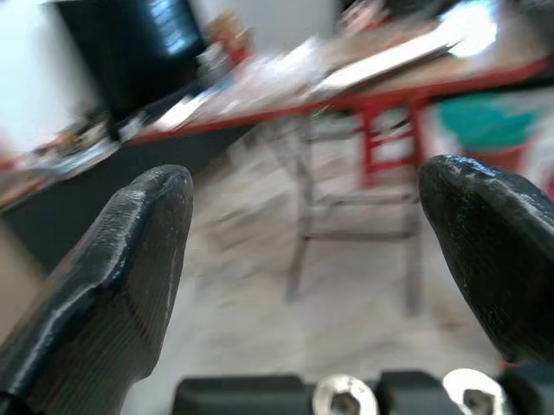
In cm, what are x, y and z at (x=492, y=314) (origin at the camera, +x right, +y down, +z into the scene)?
(4.5, 2.3, 7.2)

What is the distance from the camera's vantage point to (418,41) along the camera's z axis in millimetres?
706

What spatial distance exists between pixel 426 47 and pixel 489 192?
0.731 m

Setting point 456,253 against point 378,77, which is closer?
point 456,253

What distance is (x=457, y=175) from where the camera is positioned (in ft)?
0.264

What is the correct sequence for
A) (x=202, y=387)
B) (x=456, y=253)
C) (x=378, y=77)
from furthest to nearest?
(x=378, y=77) > (x=456, y=253) > (x=202, y=387)

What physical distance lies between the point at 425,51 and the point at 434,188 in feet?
2.307

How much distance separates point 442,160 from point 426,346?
0.911 m

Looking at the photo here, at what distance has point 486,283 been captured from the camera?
7.3cm

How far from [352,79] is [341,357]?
2.259ft

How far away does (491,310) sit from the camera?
0.073 m

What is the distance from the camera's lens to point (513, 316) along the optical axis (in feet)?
0.218

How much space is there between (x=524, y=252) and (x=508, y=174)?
21mm

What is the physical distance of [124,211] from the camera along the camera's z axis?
0.067 meters

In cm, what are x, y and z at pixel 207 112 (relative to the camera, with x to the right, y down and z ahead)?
(-15.6, -20.3, 78.2)

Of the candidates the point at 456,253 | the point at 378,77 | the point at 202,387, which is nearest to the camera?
the point at 202,387

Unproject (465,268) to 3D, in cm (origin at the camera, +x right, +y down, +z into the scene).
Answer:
(4.4, 1.5, 8.0)

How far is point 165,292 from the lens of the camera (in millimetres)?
75

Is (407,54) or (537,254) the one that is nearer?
(537,254)

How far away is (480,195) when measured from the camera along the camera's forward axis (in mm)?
71

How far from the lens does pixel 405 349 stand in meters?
0.866

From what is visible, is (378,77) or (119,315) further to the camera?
(378,77)
